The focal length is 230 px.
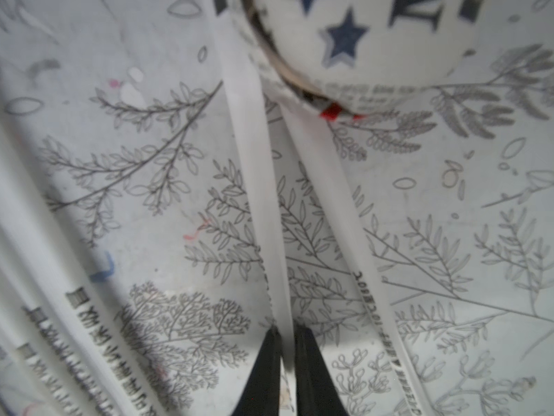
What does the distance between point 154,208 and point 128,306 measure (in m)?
0.039

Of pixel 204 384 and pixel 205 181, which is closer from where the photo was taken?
pixel 205 181

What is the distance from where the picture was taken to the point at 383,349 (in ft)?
0.320

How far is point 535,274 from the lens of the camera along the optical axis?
8.9cm

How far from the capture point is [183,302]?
0.296 ft

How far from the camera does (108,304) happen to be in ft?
0.298

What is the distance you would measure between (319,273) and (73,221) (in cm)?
8.7

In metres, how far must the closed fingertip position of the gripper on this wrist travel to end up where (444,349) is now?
0.069

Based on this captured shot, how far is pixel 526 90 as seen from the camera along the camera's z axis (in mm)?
72

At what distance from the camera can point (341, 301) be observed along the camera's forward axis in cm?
9.1

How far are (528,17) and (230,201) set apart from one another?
4.16 inches

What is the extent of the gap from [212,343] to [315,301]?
4.4 centimetres

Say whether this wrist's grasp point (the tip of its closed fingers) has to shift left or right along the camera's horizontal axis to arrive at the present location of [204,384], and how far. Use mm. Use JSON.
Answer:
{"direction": "left", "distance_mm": 36}

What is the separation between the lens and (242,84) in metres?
0.069

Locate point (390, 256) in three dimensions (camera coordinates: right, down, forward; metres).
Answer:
(0.043, 0.017, 0.086)

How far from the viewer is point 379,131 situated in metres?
0.075

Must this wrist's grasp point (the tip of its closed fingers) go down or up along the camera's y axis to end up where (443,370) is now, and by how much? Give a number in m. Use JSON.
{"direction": "down", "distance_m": 0.018}

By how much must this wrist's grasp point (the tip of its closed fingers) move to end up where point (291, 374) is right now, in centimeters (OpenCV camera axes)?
(0.1, 1.5, 0.3)

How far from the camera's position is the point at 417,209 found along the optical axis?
0.082 m

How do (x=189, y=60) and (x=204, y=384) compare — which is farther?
(x=204, y=384)

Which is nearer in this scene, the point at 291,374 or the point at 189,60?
the point at 189,60

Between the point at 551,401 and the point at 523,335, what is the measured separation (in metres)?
0.046

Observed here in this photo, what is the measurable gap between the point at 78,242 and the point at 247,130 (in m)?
0.069

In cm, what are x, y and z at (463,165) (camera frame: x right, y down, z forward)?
(6.5, -1.4, 7.8)

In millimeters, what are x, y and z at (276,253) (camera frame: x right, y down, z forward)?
(0, 15, 84)
